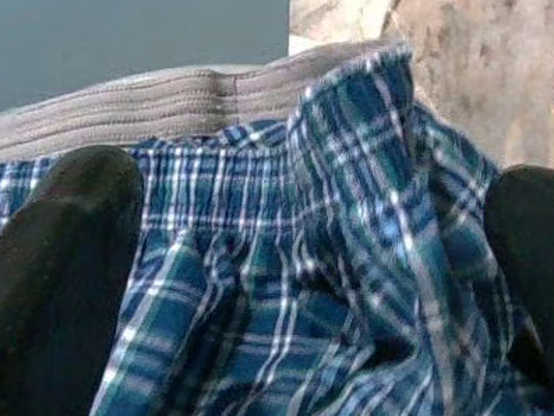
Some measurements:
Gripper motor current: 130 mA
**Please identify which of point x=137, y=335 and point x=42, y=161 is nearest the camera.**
point x=137, y=335

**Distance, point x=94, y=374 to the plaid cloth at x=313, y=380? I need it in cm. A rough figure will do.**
~5 centimeters

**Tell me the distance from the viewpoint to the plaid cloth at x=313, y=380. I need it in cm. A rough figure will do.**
~12 centimeters

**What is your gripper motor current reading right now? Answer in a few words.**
130 mA

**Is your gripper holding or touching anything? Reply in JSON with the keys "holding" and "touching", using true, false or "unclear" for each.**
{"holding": "unclear", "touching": "unclear"}

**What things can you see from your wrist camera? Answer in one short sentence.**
I can see a blue plaid garment, a grey elastic band, a plain grey-blue surface, a mottled beige surface and my two dark gripper fingers.

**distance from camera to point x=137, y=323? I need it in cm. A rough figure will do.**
~13 centimeters

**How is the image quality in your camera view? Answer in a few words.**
Well lit, but slightly soft and grainy.

